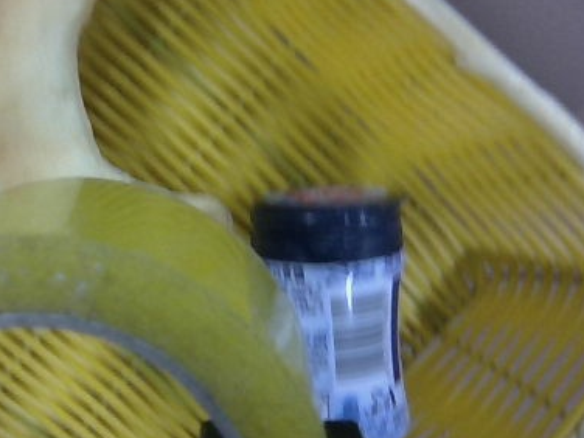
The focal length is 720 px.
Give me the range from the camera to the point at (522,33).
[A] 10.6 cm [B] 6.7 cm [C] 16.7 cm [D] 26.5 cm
D
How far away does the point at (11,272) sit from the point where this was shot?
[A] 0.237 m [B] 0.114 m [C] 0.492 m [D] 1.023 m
B
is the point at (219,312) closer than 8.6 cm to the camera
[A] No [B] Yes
A
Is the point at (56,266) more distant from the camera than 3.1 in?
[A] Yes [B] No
A
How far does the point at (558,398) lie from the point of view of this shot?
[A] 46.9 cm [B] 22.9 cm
B
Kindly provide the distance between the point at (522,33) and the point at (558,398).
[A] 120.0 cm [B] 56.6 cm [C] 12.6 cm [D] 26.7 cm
C
